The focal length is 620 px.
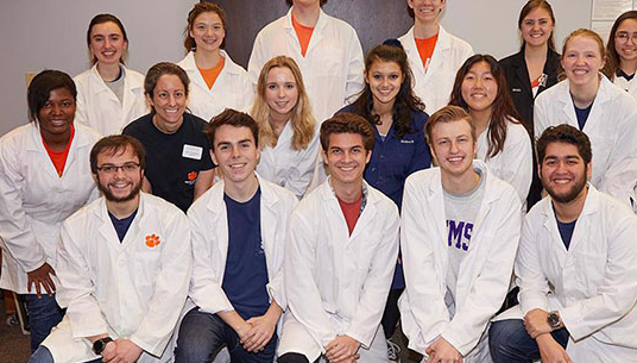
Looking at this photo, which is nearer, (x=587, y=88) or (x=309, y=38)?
(x=587, y=88)

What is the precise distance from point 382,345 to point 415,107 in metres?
1.11

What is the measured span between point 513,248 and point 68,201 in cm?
203

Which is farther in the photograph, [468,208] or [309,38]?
[309,38]

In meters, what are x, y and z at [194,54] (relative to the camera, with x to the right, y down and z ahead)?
(-0.70, -0.72, 3.49)

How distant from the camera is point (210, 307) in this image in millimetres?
2533

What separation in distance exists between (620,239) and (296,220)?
1269 millimetres

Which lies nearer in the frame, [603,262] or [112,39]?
[603,262]

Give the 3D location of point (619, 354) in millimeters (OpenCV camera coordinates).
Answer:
(1162, 665, 2349)

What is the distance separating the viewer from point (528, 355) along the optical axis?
7.97 feet

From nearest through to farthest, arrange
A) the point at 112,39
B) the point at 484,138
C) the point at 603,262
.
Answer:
the point at 603,262 → the point at 484,138 → the point at 112,39

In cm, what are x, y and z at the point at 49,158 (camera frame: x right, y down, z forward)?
(-124, -10, 288)

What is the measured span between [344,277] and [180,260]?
68 cm

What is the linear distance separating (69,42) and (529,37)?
326 cm

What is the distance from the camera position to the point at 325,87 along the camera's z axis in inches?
140

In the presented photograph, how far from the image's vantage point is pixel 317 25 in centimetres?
353

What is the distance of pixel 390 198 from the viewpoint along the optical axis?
2.90 metres

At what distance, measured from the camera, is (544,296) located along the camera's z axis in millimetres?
2490

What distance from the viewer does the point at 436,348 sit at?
7.80 ft

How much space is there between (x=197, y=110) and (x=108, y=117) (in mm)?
509

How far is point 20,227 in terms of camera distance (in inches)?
113

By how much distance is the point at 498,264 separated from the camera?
246 centimetres

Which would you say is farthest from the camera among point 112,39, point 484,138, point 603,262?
point 112,39
